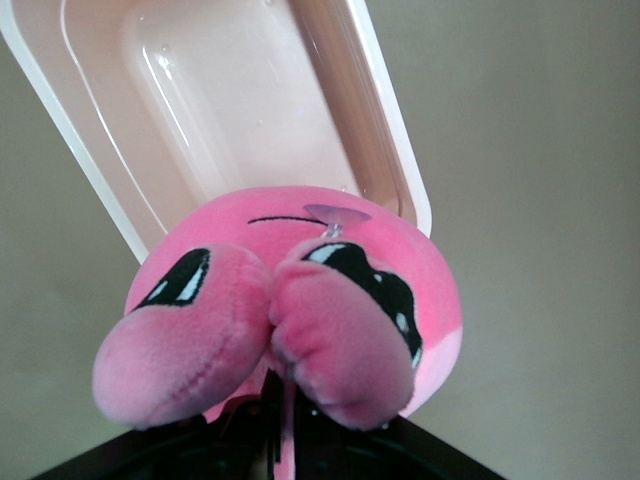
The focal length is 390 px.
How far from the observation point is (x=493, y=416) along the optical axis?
0.564 meters

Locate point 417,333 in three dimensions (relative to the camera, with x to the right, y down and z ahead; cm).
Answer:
(3.0, 2.9, 12.1)

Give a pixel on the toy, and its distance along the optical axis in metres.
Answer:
(300, 299), 0.114 metres

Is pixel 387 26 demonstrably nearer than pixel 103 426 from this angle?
Yes

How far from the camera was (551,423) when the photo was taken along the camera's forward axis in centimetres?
57.3

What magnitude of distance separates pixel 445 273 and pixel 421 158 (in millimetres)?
267

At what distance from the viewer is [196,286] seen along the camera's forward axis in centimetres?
11.2

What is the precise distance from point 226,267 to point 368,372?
0.052 m

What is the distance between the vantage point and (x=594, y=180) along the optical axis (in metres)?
0.452

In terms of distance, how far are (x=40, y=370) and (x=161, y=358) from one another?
1.807 ft

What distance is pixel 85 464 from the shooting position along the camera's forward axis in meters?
0.093

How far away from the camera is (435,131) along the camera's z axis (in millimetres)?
426

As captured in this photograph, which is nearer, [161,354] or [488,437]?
[161,354]

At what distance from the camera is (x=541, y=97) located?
419 millimetres

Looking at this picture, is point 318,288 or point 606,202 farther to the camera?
point 606,202

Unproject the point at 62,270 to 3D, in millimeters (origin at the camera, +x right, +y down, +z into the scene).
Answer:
(-314, 35, 463)

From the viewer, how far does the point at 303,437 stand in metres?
0.102

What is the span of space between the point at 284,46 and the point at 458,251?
306 millimetres
